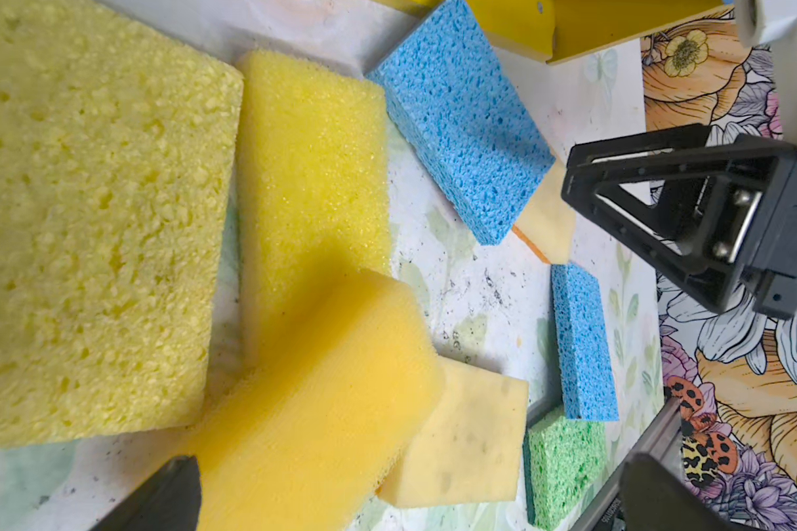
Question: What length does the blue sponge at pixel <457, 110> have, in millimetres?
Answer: I'd put the blue sponge at pixel <457, 110> at 120 millimetres.

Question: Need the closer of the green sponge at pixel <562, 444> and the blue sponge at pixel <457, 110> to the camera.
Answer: The blue sponge is nearer the lens.

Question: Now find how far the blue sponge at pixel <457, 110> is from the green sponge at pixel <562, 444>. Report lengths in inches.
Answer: roughly 10.0 inches

